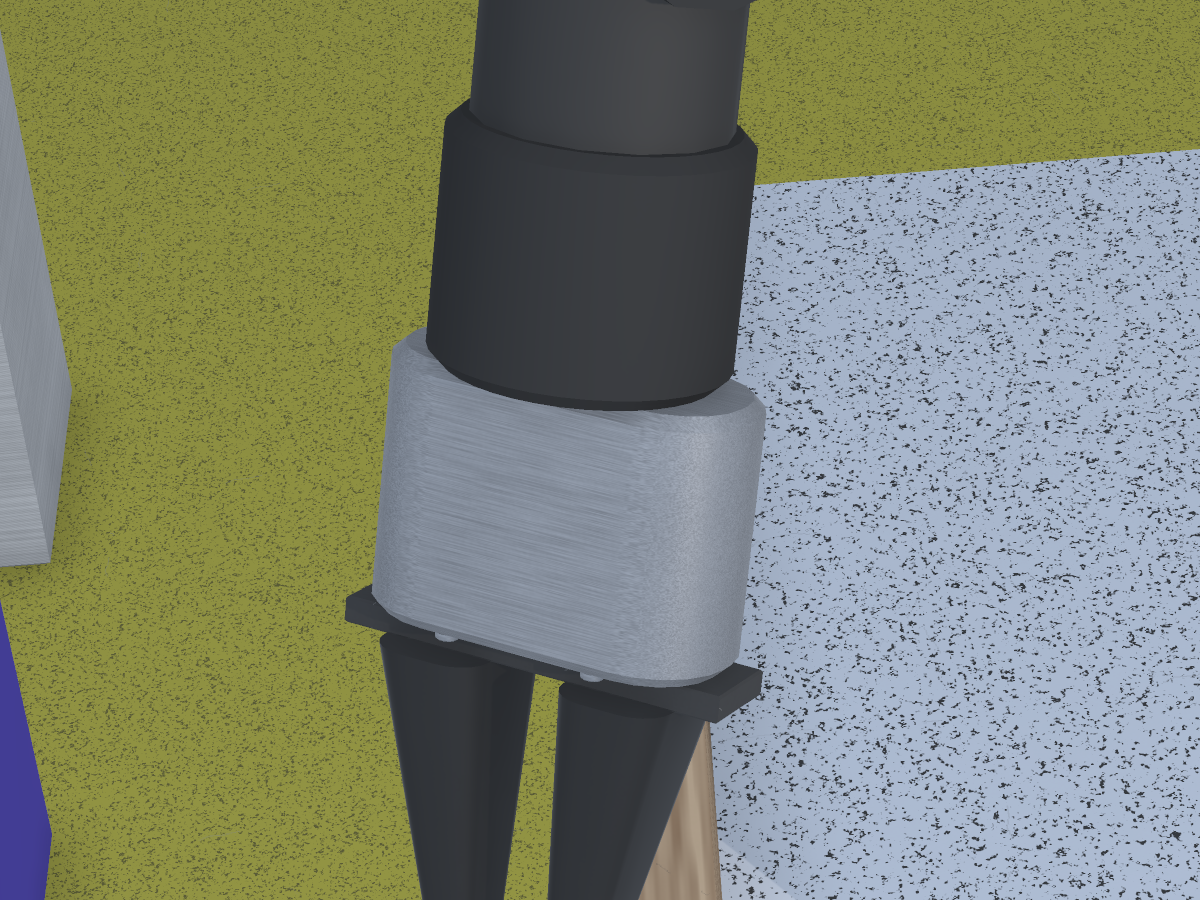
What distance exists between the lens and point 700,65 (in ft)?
2.638

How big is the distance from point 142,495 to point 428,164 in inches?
15.12

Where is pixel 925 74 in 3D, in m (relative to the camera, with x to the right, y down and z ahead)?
(0.226, -0.260, 2.865)

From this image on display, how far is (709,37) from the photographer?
804mm

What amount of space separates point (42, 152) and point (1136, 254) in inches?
64.36

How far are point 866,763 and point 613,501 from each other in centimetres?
35.8

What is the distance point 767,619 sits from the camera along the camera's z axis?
1220 millimetres

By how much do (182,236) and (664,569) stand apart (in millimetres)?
1985

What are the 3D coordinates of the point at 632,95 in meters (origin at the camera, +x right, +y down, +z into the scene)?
(0.006, -0.069, 0.800)

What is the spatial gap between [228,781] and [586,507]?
154.4 centimetres

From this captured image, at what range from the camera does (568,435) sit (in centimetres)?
82.6

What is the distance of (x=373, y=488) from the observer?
2.549 m

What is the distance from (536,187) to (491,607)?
0.093 metres

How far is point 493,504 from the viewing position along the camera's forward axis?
83.8cm

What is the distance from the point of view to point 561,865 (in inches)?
33.79

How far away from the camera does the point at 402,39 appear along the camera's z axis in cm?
295.6

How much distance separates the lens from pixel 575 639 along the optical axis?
0.836m

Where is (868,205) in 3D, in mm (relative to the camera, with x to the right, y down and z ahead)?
(90, -82, 1383)
